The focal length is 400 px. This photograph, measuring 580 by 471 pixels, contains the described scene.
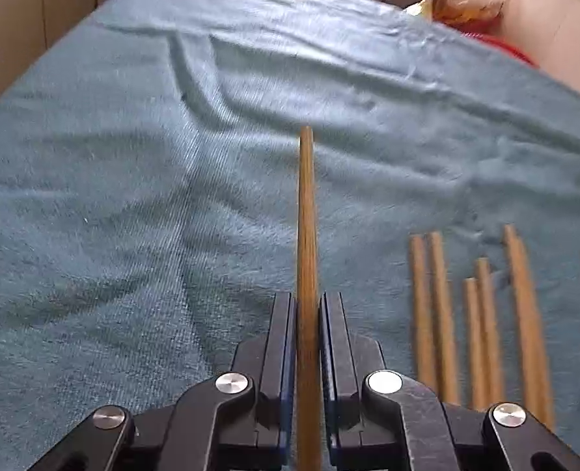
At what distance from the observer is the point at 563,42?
0.724 meters

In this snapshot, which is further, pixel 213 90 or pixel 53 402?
pixel 213 90

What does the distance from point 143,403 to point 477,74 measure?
41.9 cm

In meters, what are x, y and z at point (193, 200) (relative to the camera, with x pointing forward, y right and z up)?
(0.183, -0.045, 0.016)

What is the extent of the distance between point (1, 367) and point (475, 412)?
0.151 metres

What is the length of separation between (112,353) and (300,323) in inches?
2.85

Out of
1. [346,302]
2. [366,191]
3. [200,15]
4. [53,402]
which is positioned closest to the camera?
[53,402]

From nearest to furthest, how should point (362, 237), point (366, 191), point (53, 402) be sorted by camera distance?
1. point (53, 402)
2. point (362, 237)
3. point (366, 191)

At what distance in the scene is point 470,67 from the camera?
1.230 feet

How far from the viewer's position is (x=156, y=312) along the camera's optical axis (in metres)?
0.147

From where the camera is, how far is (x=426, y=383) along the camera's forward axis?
0.153 metres

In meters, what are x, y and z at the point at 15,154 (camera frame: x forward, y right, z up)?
(0.170, -0.143, 0.038)

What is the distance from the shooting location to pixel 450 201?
8.97 inches

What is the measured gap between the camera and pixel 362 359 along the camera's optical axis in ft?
0.287

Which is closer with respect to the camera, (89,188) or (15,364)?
(15,364)

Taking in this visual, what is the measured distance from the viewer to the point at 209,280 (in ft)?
0.528

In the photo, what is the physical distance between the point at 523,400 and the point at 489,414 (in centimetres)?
12.3

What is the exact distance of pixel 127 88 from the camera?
0.721ft

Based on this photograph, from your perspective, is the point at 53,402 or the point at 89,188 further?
the point at 89,188

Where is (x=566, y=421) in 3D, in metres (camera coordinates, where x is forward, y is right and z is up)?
(0.152, 0.138, -0.099)

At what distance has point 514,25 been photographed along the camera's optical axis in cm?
92.9

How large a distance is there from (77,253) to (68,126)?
0.274 ft

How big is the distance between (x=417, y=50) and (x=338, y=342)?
1.189 feet
